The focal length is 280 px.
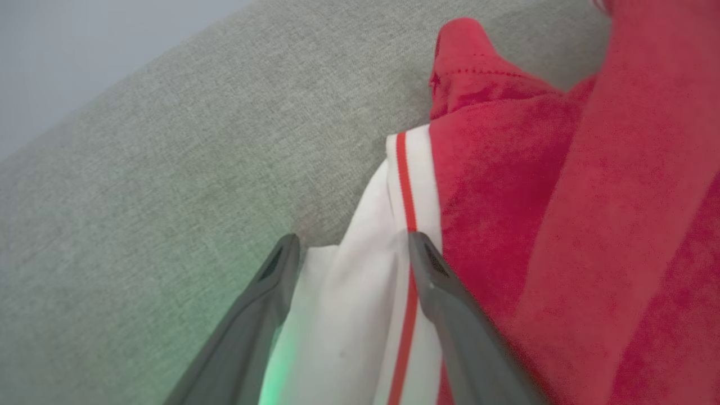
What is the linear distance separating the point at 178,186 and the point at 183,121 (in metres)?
0.04

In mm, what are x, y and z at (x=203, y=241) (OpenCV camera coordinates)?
(-71, 22, 127)

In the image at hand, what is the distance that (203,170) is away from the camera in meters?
0.14

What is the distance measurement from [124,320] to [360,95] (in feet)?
0.49

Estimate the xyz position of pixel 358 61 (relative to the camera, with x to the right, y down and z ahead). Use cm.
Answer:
(0.0, -7.3, 15.0)

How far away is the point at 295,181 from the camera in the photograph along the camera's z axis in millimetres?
132

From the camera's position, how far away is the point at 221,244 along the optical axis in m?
0.13

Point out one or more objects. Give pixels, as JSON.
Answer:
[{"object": "white sleeve", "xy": [343, 326]}]

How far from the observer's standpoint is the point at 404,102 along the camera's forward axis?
5.51 inches

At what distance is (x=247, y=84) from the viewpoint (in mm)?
151

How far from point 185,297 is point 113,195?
0.07 m

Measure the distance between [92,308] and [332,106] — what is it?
0.14 m

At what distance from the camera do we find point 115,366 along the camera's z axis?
0.362 feet

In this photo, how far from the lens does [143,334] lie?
4.47 inches

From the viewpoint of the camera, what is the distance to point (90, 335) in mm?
114
